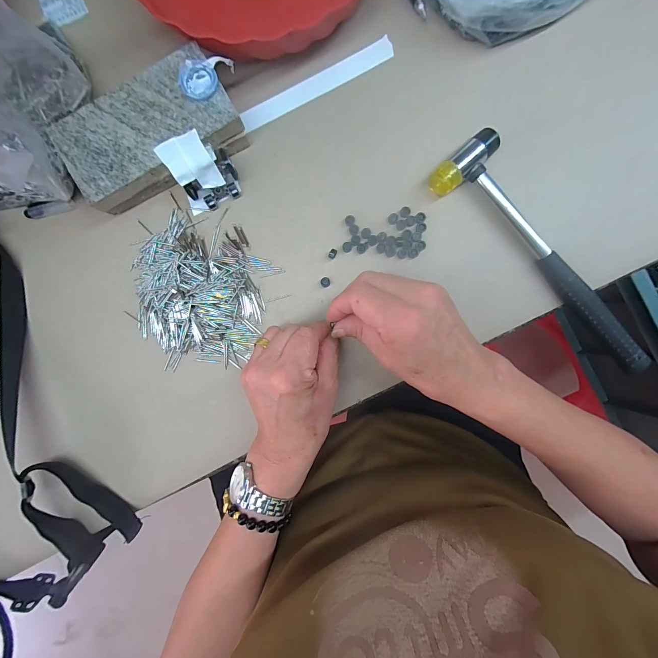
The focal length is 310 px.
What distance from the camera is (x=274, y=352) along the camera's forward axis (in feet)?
0.778

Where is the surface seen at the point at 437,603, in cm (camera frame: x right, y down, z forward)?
(6.0, 15.1, 17.4)

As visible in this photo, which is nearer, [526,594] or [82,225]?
[526,594]

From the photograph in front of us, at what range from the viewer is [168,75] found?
0.261m

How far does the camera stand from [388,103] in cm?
29.4

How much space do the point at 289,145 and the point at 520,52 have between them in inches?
9.13

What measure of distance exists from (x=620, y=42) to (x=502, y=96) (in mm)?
116

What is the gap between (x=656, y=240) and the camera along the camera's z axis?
0.286m

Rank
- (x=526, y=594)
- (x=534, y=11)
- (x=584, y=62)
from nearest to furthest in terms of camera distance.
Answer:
1. (x=526, y=594)
2. (x=534, y=11)
3. (x=584, y=62)

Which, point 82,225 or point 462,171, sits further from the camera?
point 82,225

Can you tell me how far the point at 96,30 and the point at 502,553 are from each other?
0.559 meters

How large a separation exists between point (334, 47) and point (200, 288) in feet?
0.865

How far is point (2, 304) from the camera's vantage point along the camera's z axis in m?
0.299

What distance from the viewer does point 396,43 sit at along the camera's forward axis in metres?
0.293

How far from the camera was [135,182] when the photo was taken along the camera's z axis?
266 mm

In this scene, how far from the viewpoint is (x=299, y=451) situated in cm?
24.4

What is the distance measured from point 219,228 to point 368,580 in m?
0.300

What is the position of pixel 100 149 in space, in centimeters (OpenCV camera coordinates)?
(-19.4, -15.3, 26.3)

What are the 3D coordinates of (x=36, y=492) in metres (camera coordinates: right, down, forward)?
(-0.274, 0.152, 0.292)

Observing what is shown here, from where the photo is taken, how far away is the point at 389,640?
168mm

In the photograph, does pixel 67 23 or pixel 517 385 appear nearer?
pixel 517 385

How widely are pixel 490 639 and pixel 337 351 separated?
0.189m

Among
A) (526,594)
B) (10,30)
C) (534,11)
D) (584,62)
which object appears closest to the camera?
(526,594)
